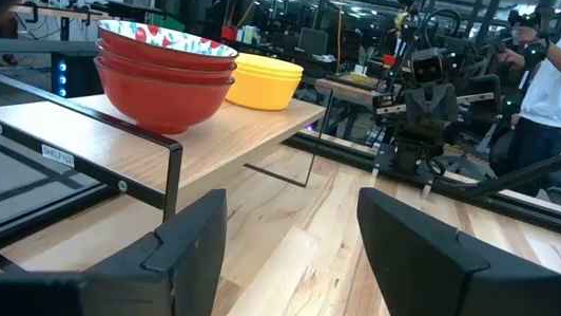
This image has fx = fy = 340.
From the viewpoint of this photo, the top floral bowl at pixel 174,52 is 242 mm away.
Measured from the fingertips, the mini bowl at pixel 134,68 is 188 mm away.
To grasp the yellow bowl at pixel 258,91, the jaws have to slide left.
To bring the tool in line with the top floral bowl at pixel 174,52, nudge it left.
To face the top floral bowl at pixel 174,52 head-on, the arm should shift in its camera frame up.
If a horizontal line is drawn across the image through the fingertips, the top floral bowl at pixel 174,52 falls above it.
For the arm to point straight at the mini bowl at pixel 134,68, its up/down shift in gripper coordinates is 24 mm up.
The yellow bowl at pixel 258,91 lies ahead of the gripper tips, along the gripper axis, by 339 mm.
